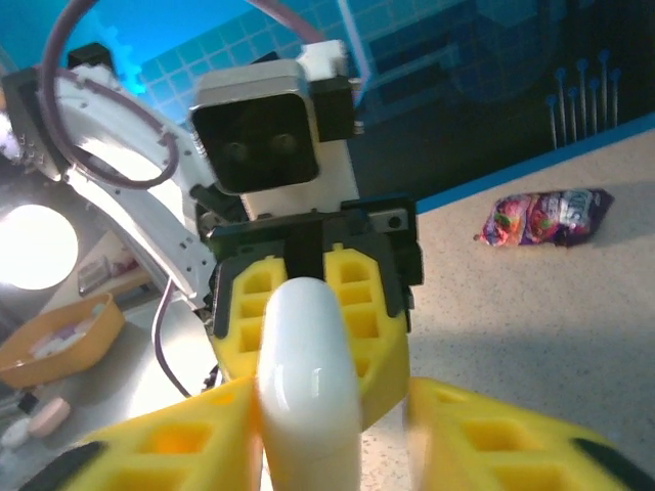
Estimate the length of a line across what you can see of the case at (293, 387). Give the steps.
Actual size ≈ 2.0 cm
Opposite edges: (258, 392), (357, 380)
Size in pixels = √((357 − 258)² + (392 − 380)²) = 100 px
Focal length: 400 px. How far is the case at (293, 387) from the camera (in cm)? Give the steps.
Distance from the camera = focal length × actual size ÷ size in pixels = 400 × 2.0 ÷ 100 = 8.0 cm
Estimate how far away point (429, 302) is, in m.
0.540
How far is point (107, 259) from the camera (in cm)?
101.8
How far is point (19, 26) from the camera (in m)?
0.628
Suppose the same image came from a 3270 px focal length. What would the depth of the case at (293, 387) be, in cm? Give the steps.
Distance from the camera = focal length × actual size ÷ size in pixels = 3270 × 2.0 ÷ 100 = 65.4 cm
